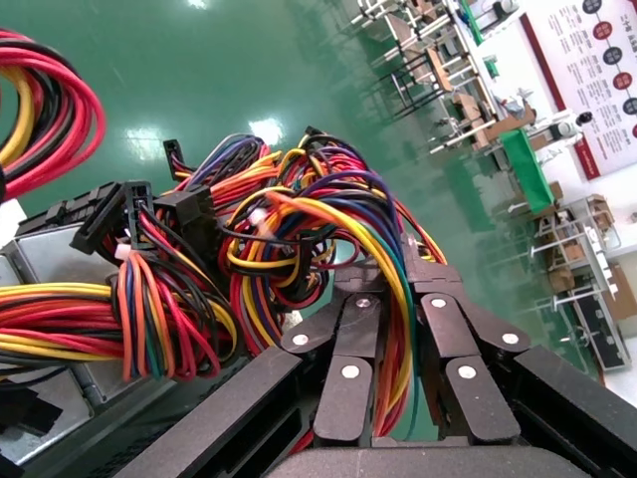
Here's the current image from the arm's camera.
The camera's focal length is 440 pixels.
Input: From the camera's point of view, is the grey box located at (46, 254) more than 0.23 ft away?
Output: yep
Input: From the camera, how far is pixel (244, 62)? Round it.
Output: In camera coordinates, pixel (244, 62) has a depth of 7 ft.
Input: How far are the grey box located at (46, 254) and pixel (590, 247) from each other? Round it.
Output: The direct distance between the grey box located at (46, 254) and pixel (590, 247) works out to 21 ft.
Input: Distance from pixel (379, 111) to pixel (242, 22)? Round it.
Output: distance from pixel (242, 22) to pixel (379, 111) is roughly 5 ft
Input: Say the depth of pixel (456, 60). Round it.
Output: Seen from the camera, pixel (456, 60) lies at a depth of 13 ft.
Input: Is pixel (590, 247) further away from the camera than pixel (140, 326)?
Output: yep
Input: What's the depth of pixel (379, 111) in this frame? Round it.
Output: The distance from the camera to pixel (379, 111) comes out to 11 ft.
